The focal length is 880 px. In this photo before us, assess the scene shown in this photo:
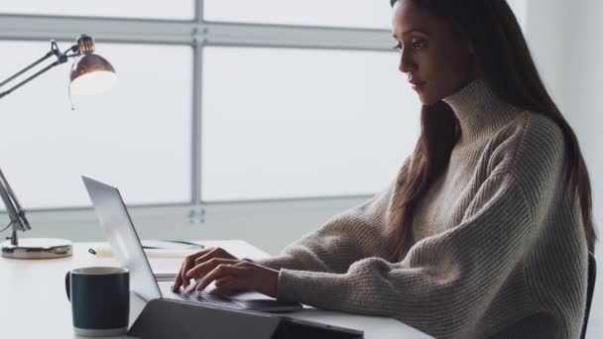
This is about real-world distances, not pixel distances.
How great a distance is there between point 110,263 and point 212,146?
71.3 inches

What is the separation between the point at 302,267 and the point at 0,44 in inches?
84.6

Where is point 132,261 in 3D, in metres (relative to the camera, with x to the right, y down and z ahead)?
(-0.28, 0.15, 1.48)

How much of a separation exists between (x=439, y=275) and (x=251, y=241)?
2446 mm

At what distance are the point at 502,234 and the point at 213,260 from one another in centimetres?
49

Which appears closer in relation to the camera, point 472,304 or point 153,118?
point 472,304

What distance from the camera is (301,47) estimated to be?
388cm

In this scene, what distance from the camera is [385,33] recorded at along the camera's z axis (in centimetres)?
406

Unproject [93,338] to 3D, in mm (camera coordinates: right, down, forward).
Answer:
(-300, 244, 1271)

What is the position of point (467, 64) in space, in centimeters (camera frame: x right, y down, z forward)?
(32, -20, 170)

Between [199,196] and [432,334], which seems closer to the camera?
[432,334]

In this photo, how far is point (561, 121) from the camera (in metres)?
1.59

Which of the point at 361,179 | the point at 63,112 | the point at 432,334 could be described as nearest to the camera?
the point at 432,334

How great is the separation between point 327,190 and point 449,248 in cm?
265

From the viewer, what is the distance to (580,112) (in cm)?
395

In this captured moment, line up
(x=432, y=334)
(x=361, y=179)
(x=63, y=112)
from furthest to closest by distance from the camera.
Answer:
(x=361, y=179)
(x=63, y=112)
(x=432, y=334)

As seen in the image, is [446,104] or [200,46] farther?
[200,46]

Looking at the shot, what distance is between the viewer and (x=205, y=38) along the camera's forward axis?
145 inches

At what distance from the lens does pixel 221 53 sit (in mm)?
3746

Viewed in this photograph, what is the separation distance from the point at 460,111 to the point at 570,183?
277 mm

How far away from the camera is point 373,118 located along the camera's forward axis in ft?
13.5

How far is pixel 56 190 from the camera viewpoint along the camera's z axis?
3.57 metres

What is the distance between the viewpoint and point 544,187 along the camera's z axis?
1.49m
